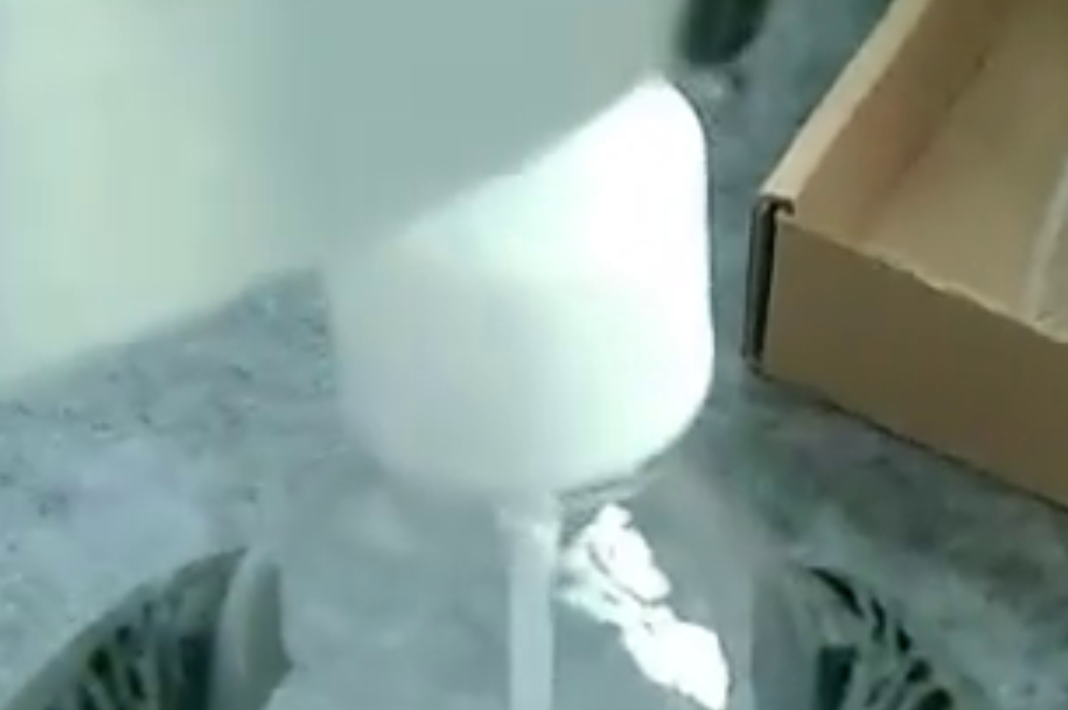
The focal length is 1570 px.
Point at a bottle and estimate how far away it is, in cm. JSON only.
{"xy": [509, 673], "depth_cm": 10.1}
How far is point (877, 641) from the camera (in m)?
0.111
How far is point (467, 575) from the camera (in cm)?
10.1
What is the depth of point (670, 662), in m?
0.103
